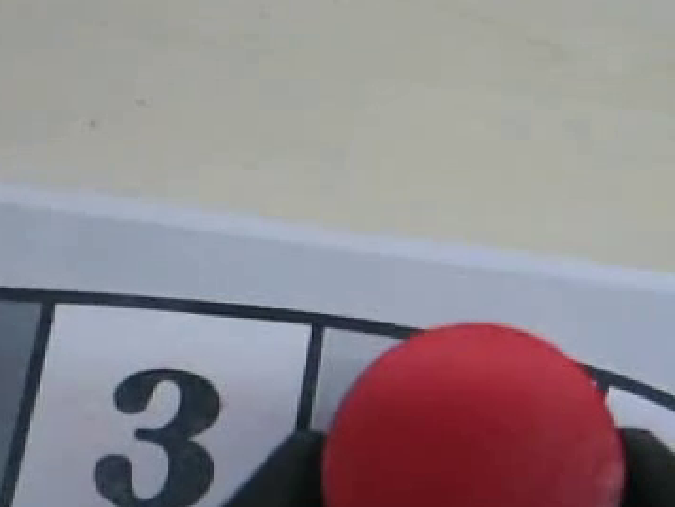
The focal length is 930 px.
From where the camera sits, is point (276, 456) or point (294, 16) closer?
point (276, 456)

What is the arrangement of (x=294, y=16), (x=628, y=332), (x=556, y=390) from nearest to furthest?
(x=556, y=390) < (x=628, y=332) < (x=294, y=16)

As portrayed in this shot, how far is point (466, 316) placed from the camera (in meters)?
0.16

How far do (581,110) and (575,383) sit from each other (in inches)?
3.09

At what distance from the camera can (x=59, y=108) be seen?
0.17 m

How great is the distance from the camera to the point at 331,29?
175 mm

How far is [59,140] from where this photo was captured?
0.17m

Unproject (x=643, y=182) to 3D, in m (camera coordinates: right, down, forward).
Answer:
(0.055, -0.013, 0.163)

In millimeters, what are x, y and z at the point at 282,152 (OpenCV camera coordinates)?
(-10, -18, 169)

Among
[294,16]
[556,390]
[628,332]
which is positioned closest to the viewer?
[556,390]

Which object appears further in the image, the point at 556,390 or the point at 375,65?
the point at 375,65

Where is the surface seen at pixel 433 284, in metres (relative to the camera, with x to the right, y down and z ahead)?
(0.017, 0.005, 0.160)

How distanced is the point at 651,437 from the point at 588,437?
0.02 metres

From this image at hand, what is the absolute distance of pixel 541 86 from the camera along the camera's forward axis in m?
0.17

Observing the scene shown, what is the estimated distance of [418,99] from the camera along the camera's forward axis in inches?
6.70

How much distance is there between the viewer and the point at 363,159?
16.8 centimetres

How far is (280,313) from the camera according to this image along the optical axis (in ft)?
0.53

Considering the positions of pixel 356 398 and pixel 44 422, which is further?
pixel 44 422

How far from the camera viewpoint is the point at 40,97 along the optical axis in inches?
6.88

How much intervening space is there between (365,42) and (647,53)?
0.171 ft

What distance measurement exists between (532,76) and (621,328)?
0.05 metres

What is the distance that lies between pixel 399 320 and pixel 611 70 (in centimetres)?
6.1

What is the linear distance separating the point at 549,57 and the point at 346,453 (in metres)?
0.10
